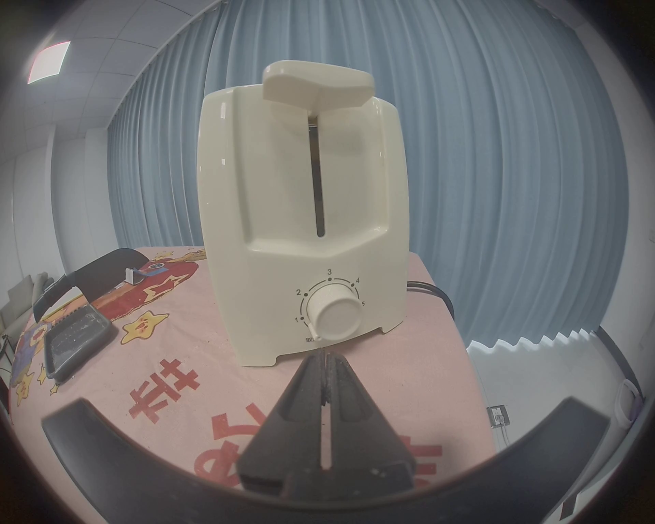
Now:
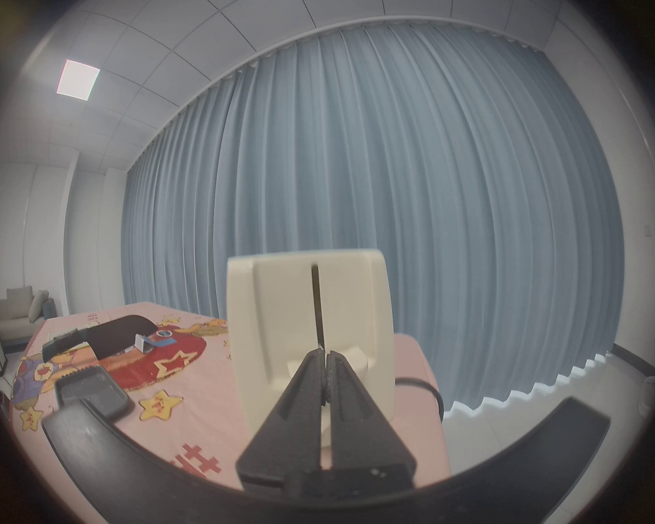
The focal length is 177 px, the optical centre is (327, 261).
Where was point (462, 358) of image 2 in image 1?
[457, 297]
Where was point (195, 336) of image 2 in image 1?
[187, 262]
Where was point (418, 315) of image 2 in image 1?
[417, 249]
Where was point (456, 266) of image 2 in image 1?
[460, 202]
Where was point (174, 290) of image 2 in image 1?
[169, 236]
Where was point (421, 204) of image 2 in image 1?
[428, 133]
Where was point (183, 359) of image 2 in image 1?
[173, 281]
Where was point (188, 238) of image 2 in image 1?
[177, 179]
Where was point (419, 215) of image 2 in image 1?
[425, 144]
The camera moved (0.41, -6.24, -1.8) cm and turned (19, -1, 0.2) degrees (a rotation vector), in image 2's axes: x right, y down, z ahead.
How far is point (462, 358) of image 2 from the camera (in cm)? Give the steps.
Match in image 1: (457, 297)
Lens distortion: too large to triangulate
Depth by eye ≈ 68.3 cm
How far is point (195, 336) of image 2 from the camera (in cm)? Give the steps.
Match in image 1: (187, 262)
Lens distortion: too large to triangulate
Depth by eye ≈ 33.1 cm
